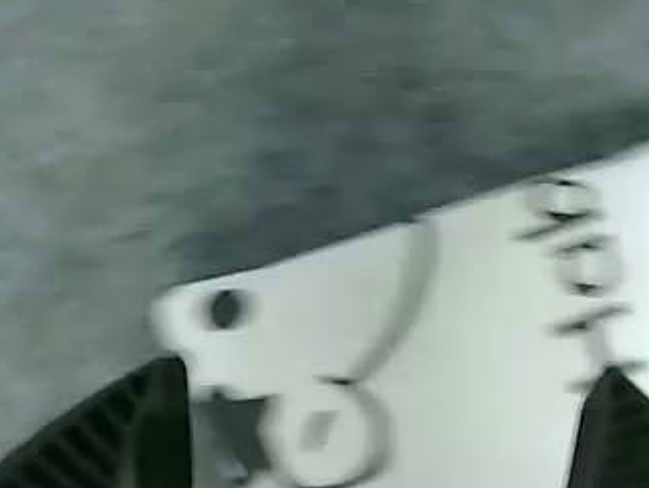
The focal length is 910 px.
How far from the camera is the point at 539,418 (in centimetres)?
22.8

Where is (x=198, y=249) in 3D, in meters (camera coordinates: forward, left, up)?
(0.236, 0.033, -0.001)

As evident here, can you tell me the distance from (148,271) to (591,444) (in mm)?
141

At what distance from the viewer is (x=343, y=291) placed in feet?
0.76

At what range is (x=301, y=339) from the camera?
22.9 centimetres

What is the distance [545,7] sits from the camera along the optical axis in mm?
252

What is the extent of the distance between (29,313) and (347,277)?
0.271ft

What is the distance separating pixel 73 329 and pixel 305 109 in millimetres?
84

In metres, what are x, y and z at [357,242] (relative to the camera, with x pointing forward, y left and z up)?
(0.234, -0.008, 0.000)

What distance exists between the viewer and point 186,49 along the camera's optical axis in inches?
9.58

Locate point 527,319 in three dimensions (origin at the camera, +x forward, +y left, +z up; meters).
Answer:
(0.230, -0.050, -0.019)

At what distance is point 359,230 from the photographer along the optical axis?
23.9 cm

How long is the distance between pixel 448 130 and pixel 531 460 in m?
0.09

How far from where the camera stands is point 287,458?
0.742 ft

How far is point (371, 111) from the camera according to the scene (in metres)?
0.24

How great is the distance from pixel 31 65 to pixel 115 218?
0.159 feet

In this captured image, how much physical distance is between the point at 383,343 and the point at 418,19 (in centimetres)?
8.9

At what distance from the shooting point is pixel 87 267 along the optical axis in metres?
0.23
